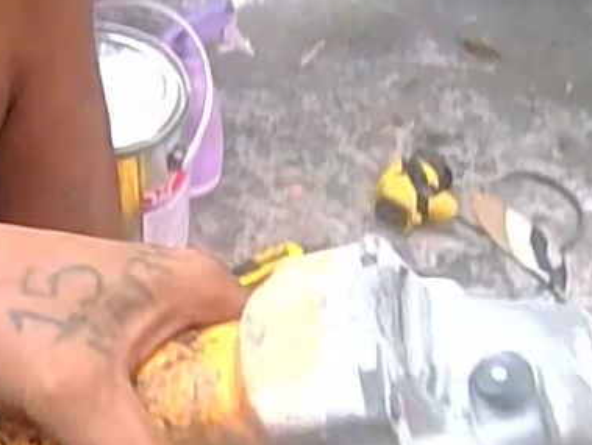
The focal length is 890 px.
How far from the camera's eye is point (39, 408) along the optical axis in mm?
223

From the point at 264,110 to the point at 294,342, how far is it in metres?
0.838

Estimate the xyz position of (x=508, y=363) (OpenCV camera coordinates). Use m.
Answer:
(0.053, 0.036, 0.226)

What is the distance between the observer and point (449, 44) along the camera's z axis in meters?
1.174

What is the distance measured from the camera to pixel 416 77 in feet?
3.694

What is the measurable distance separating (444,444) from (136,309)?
93mm

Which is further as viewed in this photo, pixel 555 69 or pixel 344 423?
pixel 555 69

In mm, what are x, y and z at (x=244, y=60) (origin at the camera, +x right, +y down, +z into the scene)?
(-62, -190, 1066)

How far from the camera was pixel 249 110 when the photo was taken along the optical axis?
1039 mm

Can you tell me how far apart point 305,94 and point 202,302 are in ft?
2.734

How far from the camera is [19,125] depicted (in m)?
0.438

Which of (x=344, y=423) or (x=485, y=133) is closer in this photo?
(x=344, y=423)

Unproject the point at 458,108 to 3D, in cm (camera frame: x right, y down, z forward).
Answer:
(19.2, -13.4, 108.6)

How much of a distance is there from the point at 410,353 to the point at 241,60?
0.881 metres

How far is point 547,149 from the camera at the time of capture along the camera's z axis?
1.066 meters

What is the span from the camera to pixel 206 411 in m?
0.231

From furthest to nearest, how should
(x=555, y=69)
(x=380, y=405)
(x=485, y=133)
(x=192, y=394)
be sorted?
1. (x=555, y=69)
2. (x=485, y=133)
3. (x=192, y=394)
4. (x=380, y=405)

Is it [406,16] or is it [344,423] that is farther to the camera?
[406,16]

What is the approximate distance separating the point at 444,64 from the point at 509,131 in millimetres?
137

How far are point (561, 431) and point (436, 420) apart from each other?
0.030 m

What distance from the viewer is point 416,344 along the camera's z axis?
0.717 ft

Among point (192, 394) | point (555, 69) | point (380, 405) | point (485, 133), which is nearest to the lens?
point (380, 405)

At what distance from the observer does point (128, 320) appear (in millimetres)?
248
